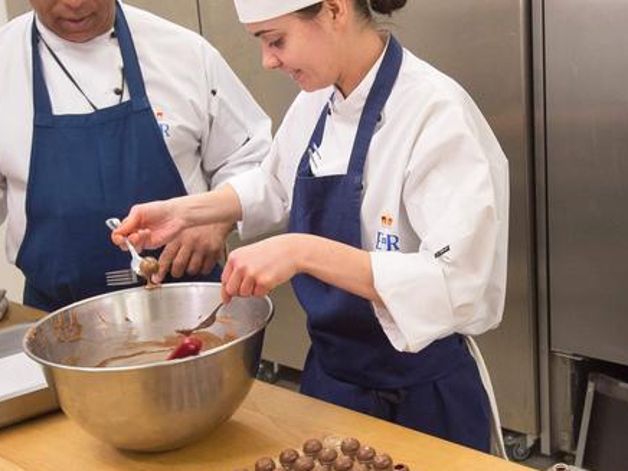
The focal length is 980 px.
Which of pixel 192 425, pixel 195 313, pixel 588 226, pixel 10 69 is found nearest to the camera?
pixel 192 425

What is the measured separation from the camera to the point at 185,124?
2.36 meters

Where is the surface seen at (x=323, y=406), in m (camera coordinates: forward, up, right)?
(1.67, -0.29, 0.02)

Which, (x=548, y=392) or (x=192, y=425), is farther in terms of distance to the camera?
(x=548, y=392)

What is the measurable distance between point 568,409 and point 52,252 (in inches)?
69.0

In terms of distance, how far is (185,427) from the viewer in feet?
4.83

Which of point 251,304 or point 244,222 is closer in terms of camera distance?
point 251,304

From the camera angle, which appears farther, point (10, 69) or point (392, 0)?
point (10, 69)

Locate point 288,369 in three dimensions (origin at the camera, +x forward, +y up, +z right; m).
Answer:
(4.14, -0.57, -0.11)

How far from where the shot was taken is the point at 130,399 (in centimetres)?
142

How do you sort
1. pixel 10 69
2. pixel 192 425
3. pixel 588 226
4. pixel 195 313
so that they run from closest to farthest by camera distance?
pixel 192 425 < pixel 195 313 < pixel 10 69 < pixel 588 226

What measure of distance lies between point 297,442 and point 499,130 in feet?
5.56

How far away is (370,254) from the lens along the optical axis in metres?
1.52

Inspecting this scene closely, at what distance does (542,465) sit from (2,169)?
6.46 feet

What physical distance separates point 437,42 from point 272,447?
72.6 inches

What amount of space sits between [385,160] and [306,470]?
0.55m

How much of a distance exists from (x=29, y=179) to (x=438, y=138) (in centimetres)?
108

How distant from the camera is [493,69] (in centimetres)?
293

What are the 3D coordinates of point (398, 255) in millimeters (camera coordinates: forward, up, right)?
(1520, -32, 132)

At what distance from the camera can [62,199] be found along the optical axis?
2239 mm

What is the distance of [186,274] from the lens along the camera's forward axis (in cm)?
219

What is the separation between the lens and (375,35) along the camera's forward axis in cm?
172

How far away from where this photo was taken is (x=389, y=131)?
65.4 inches
